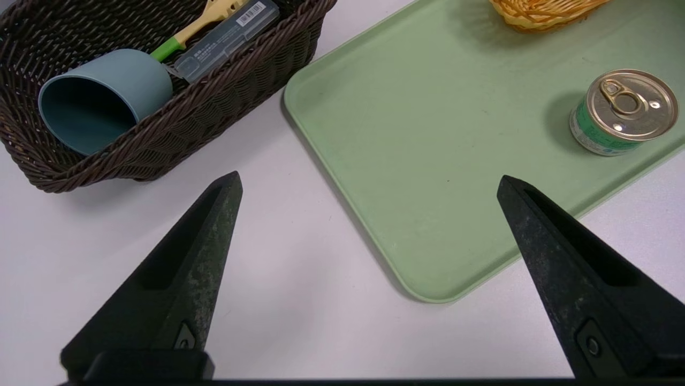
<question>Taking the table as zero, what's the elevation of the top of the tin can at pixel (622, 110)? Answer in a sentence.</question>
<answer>It reaches 38 mm.</answer>
